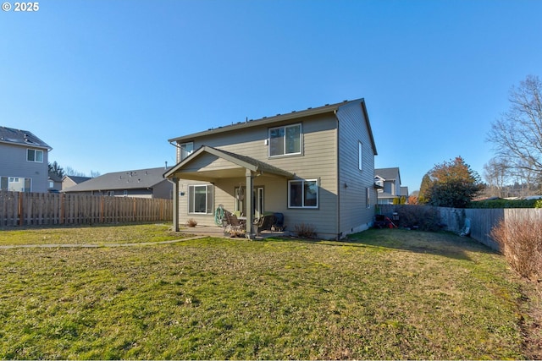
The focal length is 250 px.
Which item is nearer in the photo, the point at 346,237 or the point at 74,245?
the point at 74,245

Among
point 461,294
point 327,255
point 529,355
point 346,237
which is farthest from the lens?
point 346,237

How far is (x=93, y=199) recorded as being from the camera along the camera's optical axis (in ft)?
52.5

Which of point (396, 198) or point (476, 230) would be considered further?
point (396, 198)

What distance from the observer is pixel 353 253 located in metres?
7.78

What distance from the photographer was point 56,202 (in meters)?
14.4

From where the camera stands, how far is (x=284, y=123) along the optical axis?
12.0m

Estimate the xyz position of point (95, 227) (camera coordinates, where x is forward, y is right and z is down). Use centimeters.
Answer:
(1334, -921, 249)

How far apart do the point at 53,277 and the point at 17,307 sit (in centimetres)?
143

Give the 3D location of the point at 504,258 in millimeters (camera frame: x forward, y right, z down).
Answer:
(7648, 7011, 2341)

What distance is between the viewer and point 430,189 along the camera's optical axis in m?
18.6

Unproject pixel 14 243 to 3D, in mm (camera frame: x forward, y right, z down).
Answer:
(8023, -8076, 2002)

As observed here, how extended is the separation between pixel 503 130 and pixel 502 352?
2609cm

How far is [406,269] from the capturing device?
603 centimetres

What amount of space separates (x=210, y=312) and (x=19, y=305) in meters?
2.58

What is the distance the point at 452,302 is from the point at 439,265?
2913mm

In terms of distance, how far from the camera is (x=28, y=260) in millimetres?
5820

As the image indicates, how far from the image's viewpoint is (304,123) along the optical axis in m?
11.5

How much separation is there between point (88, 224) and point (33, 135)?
56.7 ft

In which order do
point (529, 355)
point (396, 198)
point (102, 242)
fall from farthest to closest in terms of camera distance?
point (396, 198)
point (102, 242)
point (529, 355)

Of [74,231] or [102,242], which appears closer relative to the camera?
[102,242]

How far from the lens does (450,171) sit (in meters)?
28.1

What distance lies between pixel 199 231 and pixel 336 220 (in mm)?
6392
